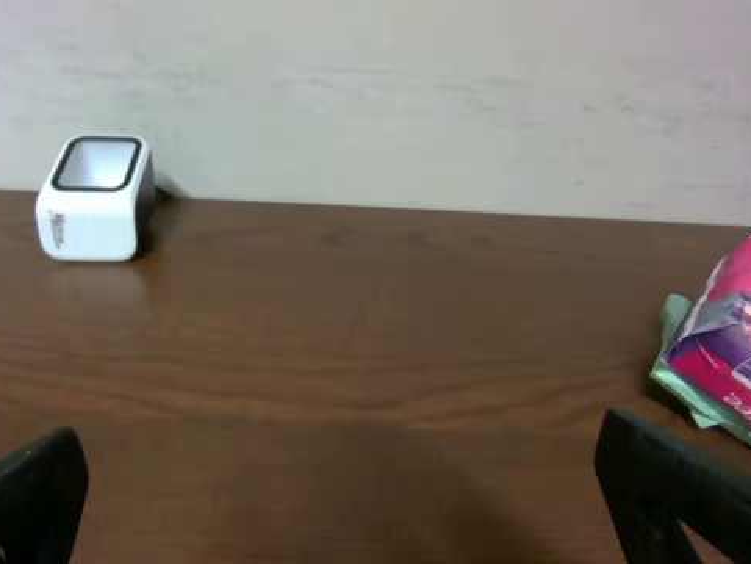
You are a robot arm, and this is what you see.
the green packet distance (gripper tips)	33.0 cm
